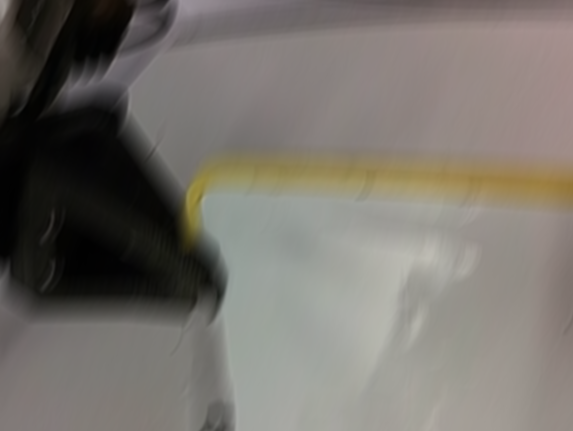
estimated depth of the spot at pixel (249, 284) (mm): 179
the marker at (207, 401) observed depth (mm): 106
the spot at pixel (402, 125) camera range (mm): 434
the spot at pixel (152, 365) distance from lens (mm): 386
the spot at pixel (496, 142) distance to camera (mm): 380
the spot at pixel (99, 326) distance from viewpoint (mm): 436
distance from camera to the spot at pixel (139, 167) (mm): 194
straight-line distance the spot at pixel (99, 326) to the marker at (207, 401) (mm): 362
